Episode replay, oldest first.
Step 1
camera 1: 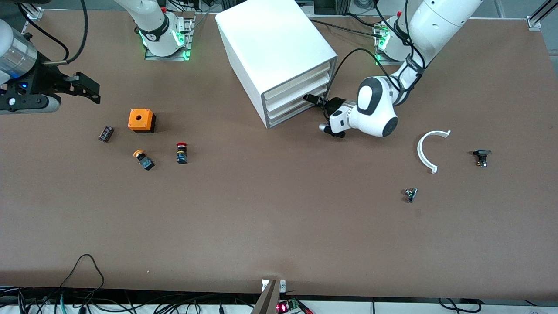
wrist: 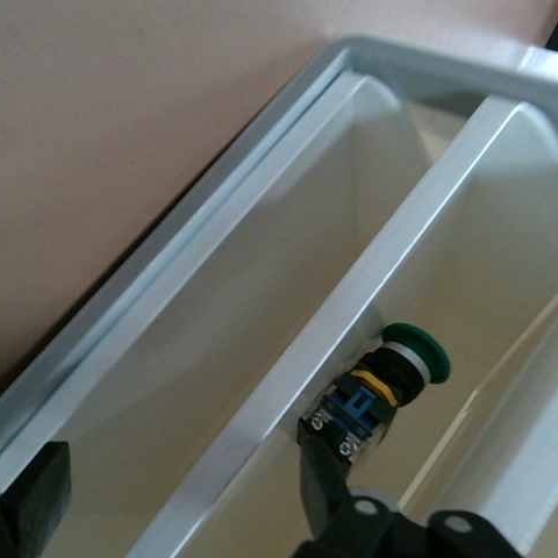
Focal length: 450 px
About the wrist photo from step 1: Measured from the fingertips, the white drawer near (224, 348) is 8.9 cm away.
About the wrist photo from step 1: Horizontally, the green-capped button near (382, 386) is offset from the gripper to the right.
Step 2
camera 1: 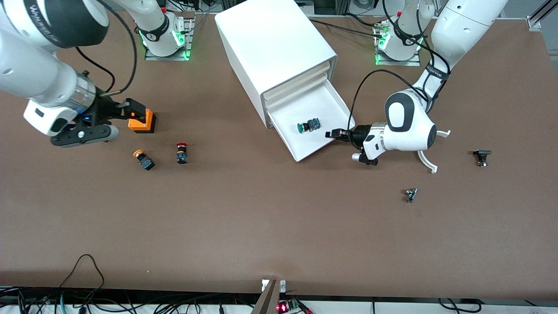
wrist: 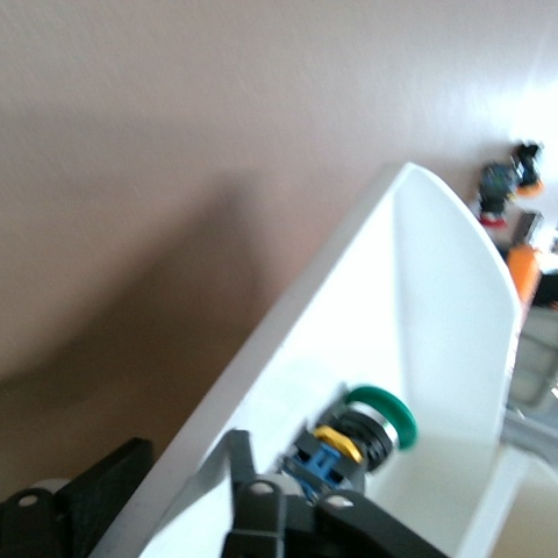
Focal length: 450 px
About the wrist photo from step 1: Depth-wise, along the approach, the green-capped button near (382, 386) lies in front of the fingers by 6.0 cm.
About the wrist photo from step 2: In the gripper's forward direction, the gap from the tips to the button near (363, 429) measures 5.1 cm.
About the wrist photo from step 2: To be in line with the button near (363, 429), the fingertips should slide 8.1 cm right.
